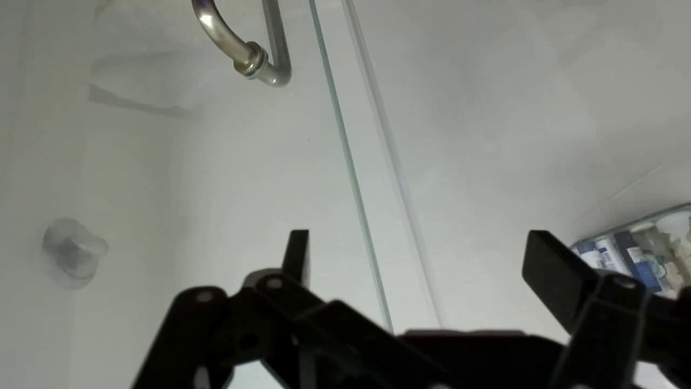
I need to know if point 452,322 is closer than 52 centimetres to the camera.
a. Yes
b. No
b. No
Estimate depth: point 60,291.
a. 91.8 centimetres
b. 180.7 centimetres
a. 91.8 centimetres
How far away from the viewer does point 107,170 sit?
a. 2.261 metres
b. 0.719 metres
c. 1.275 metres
c. 1.275 metres
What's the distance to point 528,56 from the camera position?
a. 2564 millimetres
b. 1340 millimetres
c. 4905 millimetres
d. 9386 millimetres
b. 1340 millimetres
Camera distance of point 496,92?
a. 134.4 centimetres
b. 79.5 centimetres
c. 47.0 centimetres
a. 134.4 centimetres
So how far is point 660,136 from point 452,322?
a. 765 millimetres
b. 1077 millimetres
a. 765 millimetres
